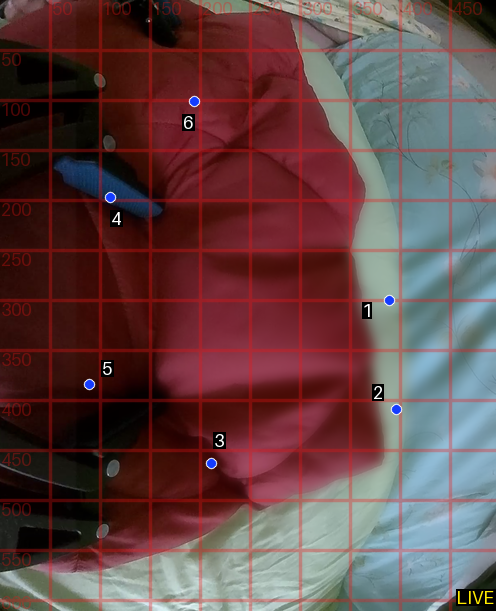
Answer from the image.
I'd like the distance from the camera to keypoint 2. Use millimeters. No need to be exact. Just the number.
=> 302
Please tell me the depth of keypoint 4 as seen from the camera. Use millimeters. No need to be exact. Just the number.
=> 81
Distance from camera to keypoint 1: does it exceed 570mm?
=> no
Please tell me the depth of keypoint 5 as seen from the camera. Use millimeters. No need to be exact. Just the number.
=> 79
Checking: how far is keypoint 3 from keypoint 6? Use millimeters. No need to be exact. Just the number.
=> 178
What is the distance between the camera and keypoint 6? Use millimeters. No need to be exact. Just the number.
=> 94
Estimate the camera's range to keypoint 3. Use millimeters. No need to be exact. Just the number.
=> 101
